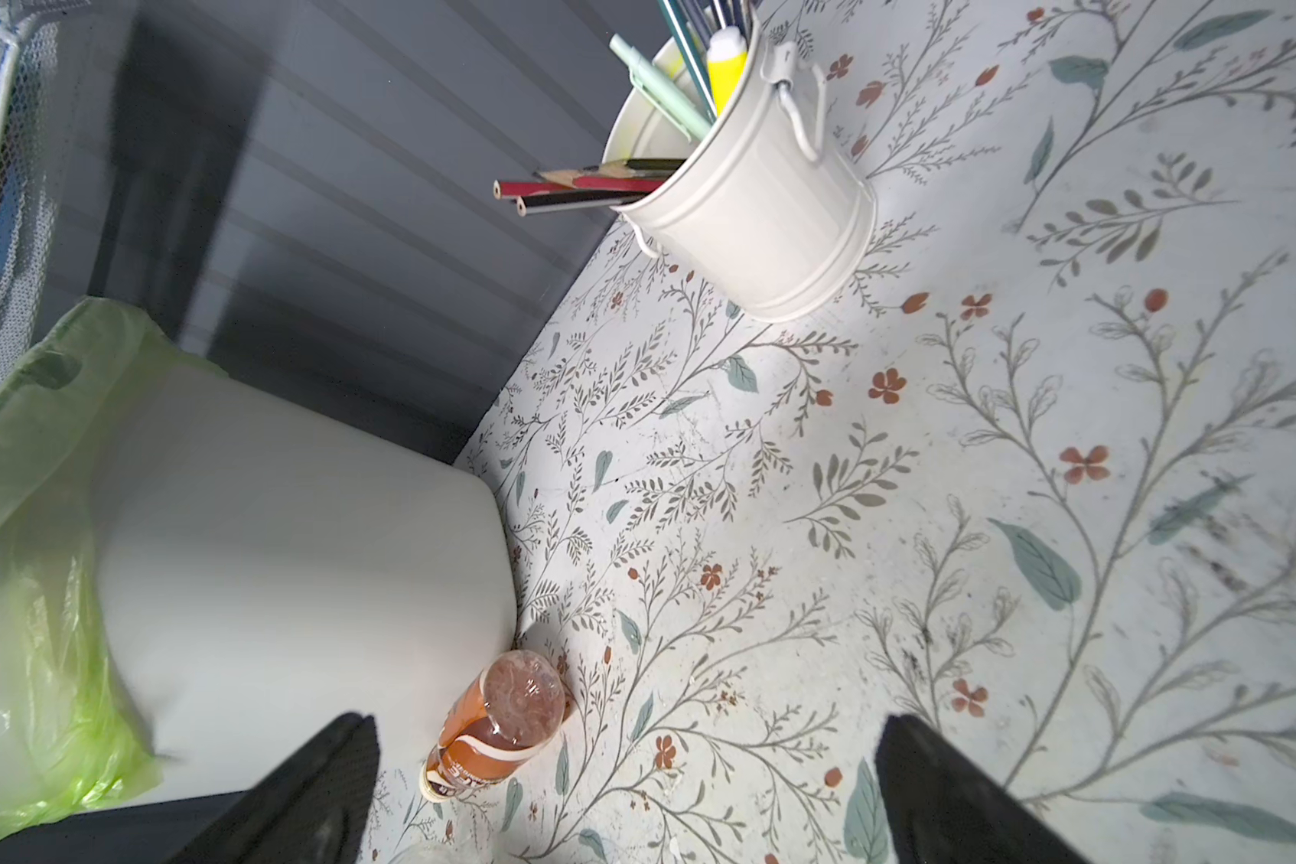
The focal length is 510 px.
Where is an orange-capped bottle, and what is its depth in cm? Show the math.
Position in the image: (505, 715)
Edge pixels: (458, 700), (522, 763)
Span in the image = √((522 − 458)² + (763 − 700)²) = 90 px
True span ≈ 5.3 cm
Depth = focal length × true span / span in the image = 510 × 5.3 / 90 = 30.0 cm
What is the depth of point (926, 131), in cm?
26.4
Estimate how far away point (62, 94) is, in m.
0.29
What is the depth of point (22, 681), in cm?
21.8
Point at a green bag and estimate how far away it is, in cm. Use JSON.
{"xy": [36, 751], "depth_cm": 22.7}
